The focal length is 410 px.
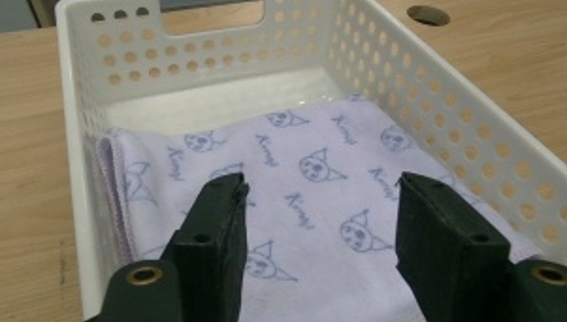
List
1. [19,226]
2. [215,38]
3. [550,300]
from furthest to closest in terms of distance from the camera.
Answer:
[215,38] > [19,226] > [550,300]

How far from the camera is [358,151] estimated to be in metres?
0.267

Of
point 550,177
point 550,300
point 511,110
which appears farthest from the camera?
point 511,110

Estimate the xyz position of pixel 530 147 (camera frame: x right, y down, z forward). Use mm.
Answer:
(121, -6, 201)

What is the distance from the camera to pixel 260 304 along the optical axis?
18.3 cm

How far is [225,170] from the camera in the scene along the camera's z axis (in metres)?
0.246

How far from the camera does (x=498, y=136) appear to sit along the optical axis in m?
0.217

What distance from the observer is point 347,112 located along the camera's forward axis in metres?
0.289

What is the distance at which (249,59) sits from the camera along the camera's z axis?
347mm

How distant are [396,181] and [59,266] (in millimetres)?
203

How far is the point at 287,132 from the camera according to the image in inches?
10.81

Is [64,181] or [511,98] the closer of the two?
[64,181]

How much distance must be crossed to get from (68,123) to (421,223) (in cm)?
16.5

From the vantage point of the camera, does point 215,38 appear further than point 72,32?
Yes

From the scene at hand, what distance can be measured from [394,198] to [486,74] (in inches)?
8.95

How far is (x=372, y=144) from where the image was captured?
0.896ft

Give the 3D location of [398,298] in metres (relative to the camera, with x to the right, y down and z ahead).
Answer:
(0.056, 0.067, 0.195)

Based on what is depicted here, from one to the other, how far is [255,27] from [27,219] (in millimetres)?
213

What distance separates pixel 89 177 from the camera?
0.175 m

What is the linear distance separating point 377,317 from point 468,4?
1.476 ft

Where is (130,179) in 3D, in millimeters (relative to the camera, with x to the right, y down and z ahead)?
(-76, 9, 201)

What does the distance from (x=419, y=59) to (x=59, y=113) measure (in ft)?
0.871
